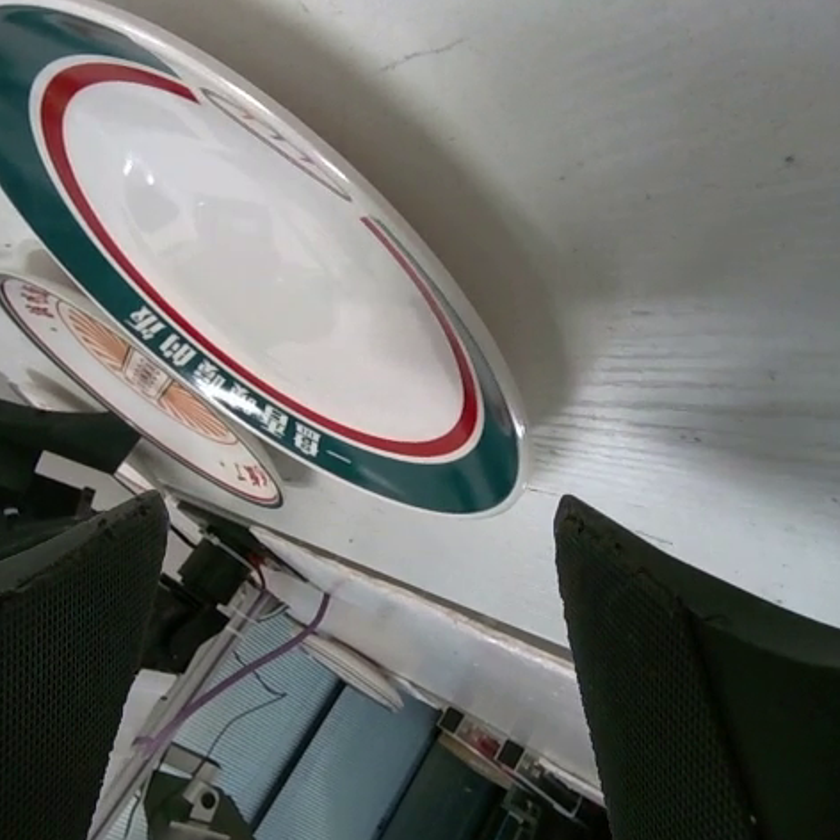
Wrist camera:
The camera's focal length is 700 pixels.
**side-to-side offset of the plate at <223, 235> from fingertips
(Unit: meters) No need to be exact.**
0.04 meters left, approximately.

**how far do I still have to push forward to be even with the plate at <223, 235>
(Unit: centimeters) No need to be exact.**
The plate at <223, 235>: 9 centimeters.

